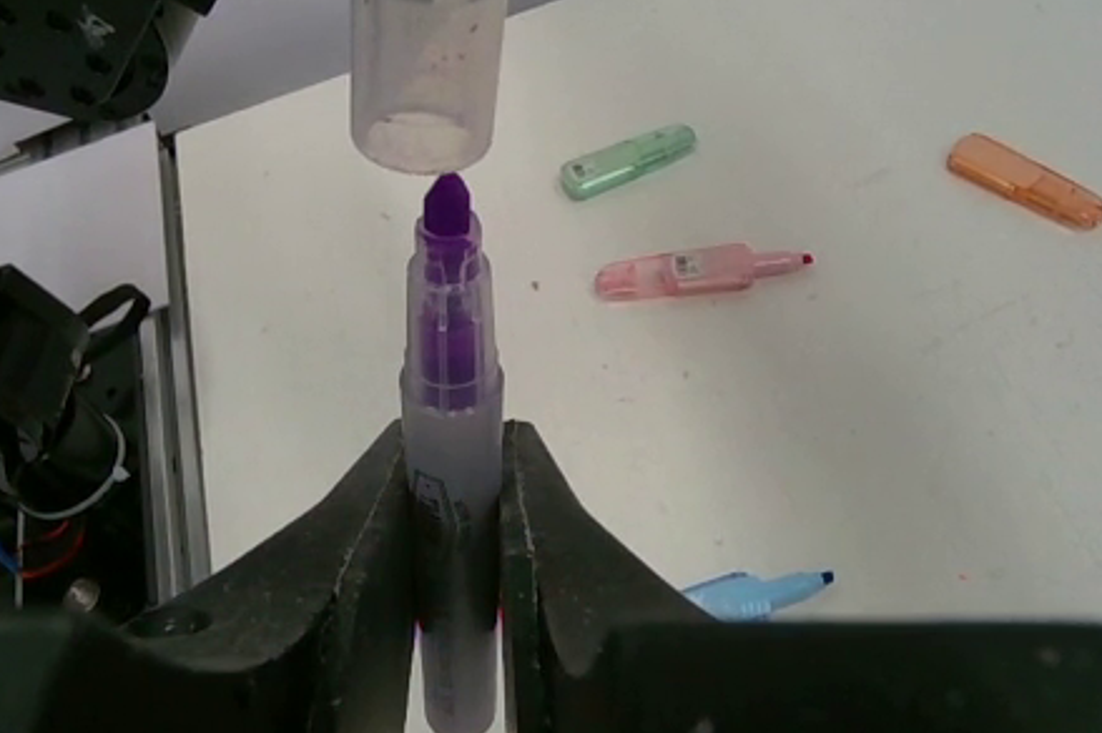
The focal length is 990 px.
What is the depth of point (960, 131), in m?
0.571
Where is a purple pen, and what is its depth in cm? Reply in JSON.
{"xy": [450, 385], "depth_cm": 10.4}
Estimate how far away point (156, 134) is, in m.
0.730
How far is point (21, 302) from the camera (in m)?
0.452
